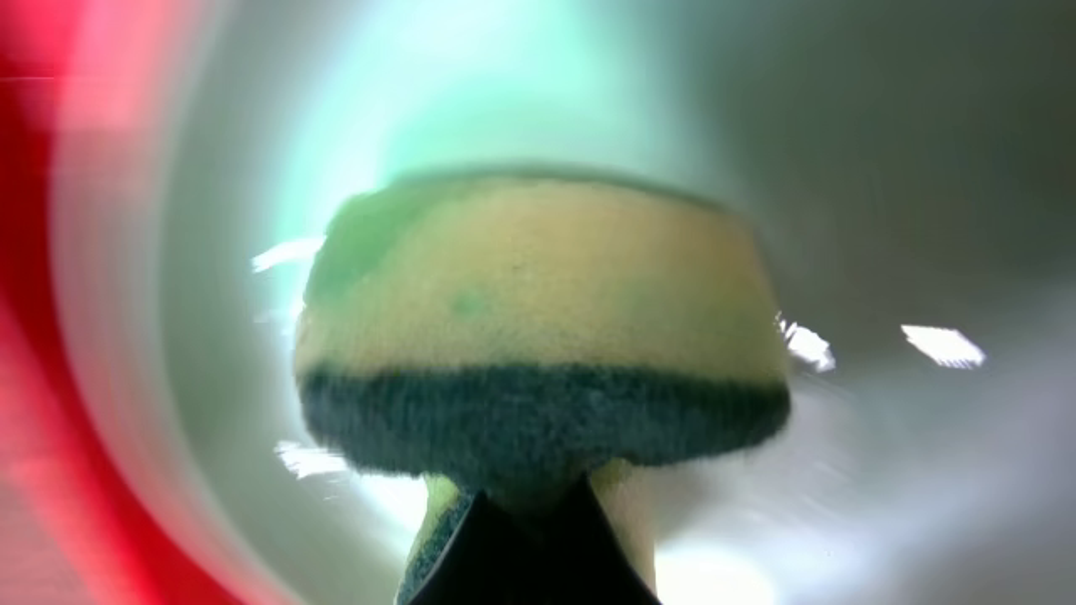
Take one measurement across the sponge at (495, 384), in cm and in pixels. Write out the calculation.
Real span ≈ 7.9 cm
Edges: (299, 396), (784, 367)
Apparent span = √((784 - 299)² + (396 - 367)²) = 486 px
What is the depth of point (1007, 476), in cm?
10.5
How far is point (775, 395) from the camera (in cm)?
8.8
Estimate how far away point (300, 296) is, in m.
0.084
